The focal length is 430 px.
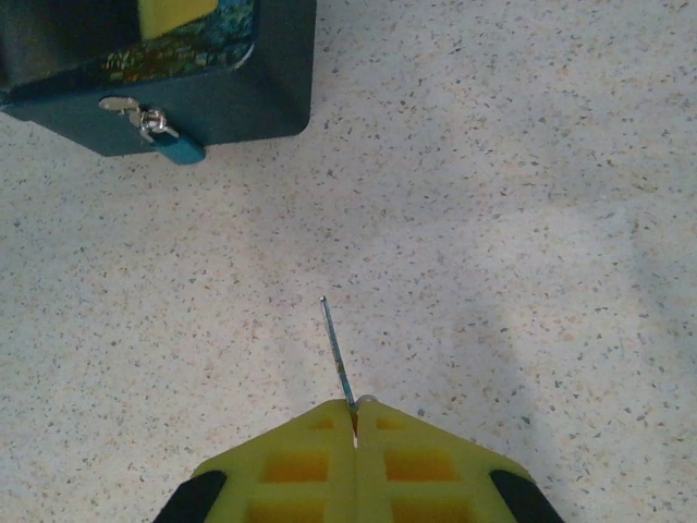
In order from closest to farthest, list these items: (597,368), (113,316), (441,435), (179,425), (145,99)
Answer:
(441,435) → (597,368) → (145,99) → (179,425) → (113,316)

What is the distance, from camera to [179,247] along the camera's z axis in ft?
0.912

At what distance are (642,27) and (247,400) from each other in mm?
293

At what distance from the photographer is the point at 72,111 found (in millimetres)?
243

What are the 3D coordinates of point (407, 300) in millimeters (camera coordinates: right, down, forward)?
(31, 18, 230)

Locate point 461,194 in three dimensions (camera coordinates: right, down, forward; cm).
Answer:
(6.0, -3.9, 23.2)

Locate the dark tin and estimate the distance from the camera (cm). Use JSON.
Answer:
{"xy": [240, 105], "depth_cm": 22.8}

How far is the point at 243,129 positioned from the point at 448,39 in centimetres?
13.2

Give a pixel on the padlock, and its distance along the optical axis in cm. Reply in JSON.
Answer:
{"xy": [166, 137], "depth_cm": 25.8}

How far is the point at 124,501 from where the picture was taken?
25.8 cm

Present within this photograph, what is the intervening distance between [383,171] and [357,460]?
0.656ft

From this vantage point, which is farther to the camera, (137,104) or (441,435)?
(137,104)

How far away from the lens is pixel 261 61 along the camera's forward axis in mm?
204

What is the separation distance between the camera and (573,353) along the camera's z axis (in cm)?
20.4

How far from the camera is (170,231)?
282 mm

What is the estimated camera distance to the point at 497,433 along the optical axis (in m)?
0.207

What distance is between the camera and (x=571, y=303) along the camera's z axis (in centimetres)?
20.8

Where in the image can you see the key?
(335, 351)

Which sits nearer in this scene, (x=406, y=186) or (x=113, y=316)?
(x=406, y=186)

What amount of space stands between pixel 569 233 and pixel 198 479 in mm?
206
